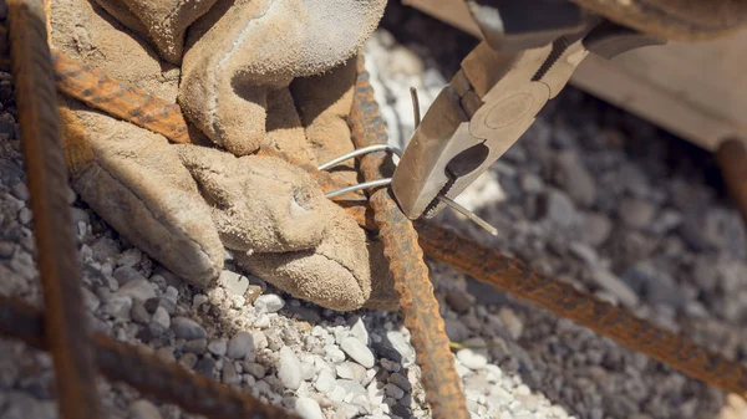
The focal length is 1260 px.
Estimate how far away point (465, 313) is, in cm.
49.0
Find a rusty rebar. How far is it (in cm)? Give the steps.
Pixel: (120, 98)
Opposite edges: (54, 64), (188, 132)
Span in the image = sqrt((188 - 54)^2 + (132 - 64)^2) = 150 px
True span: about 4.6 cm
Distance from the camera = focal length * true span / span in the image = 1260 * 4.6 / 150 = 38.6 cm
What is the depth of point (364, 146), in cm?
43.5
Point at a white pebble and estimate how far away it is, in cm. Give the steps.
Pixel: (289, 369)
Opposite edges: (285, 347), (293, 389)
Span in the image = sqrt((293 - 285)^2 + (389 - 347)^2) = 43 px
True span: about 1.4 cm
Distance from the camera = focal length * true span / span in the image = 1260 * 1.4 / 43 = 41.0 cm
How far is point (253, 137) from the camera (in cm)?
39.7
